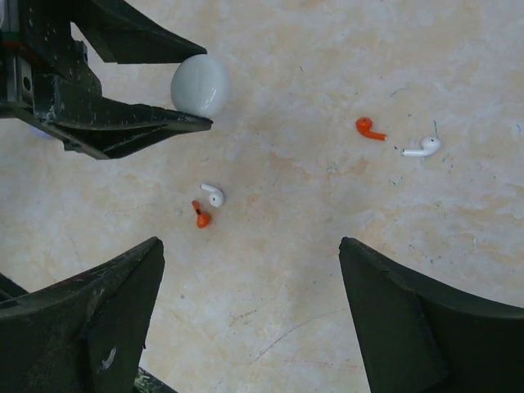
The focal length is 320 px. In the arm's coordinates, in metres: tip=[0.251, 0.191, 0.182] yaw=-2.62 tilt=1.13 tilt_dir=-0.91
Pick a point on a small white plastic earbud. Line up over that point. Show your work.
Small white plastic earbud: pixel (214, 194)
Where the gripper would land: (303, 261)
Gap right in the image ≈ -0.090 m
Gap up in the image ≈ 0.069 m
Image right, in the arm's axes = (cos(yaw), sin(yaw)) = (cos(-2.62), sin(-2.62)) = (-0.867, -0.498)
Image up, in the arm's axes = (-sin(yaw), cos(yaw)) = (0.498, -0.867)
Move = gap right × image right + gap up × image up = -0.090 × (-0.867, -0.498) + 0.069 × (0.498, -0.867) = (0.112, -0.015) m
New position = tip + move = (0.251, 0.191) + (0.112, -0.015) = (0.363, 0.176) m
Length of the move = √(0.112² + (-0.015)²) = 0.113 m
Lined up to begin with (within 0.02 m)? 0.113 ≥ 0.02, so no
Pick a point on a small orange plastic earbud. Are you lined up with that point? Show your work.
Small orange plastic earbud: pixel (201, 214)
Where the gripper would land: (303, 261)
Gap right in the image ≈ -0.104 m
Gap up in the image ≈ 0.047 m
Image right, in the arm's axes = (cos(yaw), sin(yaw)) = (cos(-2.62), sin(-2.62)) = (-0.867, -0.498)
Image up, in the arm's axes = (-sin(yaw), cos(yaw)) = (0.498, -0.867)
Move = gap right × image right + gap up × image up = -0.104 × (-0.867, -0.498) + 0.047 × (0.498, -0.867) = (0.114, 0.011) m
New position = tip + move = (0.251, 0.191) + (0.114, 0.011) = (0.365, 0.202) m
Length of the move = √(0.114² + 0.011²) = 0.115 m
Lined up (within 0.02 m)? 0.115 ≥ 0.02, so no
